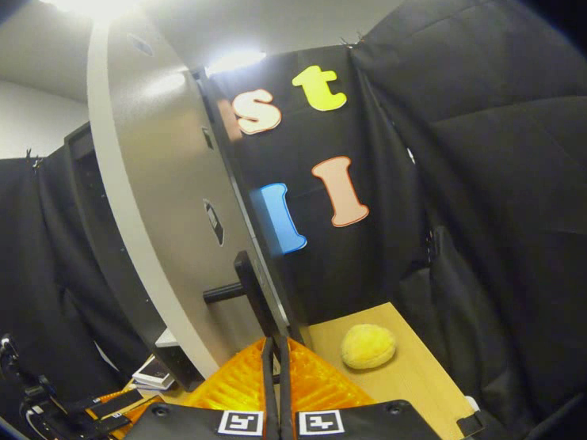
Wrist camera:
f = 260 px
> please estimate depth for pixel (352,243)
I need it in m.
about 1.020 m
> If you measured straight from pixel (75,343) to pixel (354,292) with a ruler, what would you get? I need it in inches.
about 54.8 in
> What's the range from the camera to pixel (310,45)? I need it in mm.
about 985 mm
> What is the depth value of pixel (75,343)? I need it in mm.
about 739 mm
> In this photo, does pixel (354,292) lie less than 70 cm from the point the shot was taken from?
nope
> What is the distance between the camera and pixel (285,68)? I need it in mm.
about 948 mm
